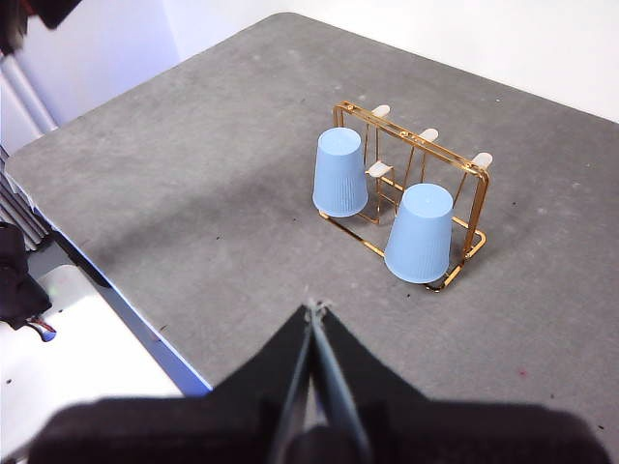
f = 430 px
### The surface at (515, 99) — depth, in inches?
roughly 32.4in

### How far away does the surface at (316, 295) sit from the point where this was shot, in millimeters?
roughly 589mm

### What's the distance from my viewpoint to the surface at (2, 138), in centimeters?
roughly 131.0cm

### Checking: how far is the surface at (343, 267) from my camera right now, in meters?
roughly 0.614m

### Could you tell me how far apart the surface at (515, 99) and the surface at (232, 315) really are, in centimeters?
roughly 65.1cm

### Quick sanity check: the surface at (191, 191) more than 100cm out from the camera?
no

